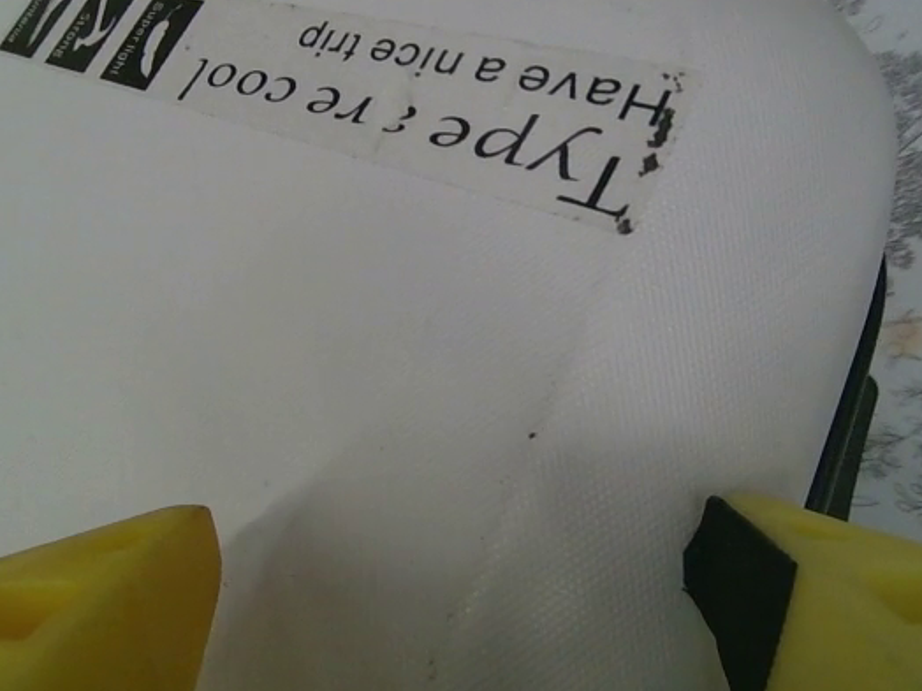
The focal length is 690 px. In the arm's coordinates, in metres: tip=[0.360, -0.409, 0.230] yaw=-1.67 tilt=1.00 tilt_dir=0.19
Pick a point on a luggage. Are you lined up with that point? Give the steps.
Luggage: at (321, 336)
Going straight down, the gripper lands at: (475, 538)
Offset right in the image ~ -0.027 m
Offset up in the image ~ 0.036 m
Image right, in the arm's axes = (cos(yaw), sin(yaw)) = (cos(-1.67), sin(-1.67)) = (-0.099, -0.995)
Image up, in the arm's axes = (-sin(yaw), cos(yaw)) = (0.995, -0.099)
Move = offset right * image right + offset up * image up = -0.027 * (-0.099, -0.995) + 0.036 * (0.995, -0.099) = (0.038, 0.023) m
New position = tip + move = (0.360, -0.409) + (0.038, 0.023) = (0.398, -0.386) m
Distance to move = sqrt(0.038**2 + 0.023**2) = 0.044 m
Lined up (within 0.02 m)? 0.044 >= 0.02, so no
